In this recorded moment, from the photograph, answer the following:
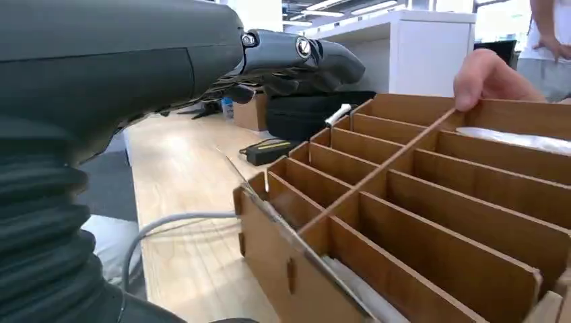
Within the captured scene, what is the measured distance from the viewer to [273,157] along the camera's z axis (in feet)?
1.884

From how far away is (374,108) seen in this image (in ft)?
0.928

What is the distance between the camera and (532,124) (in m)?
0.190

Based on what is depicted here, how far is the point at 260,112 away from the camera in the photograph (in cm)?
89.6

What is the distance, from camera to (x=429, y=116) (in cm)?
24.5

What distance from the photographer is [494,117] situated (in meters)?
0.207

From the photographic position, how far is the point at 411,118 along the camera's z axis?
0.257 meters

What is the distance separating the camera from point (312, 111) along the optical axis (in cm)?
65.2
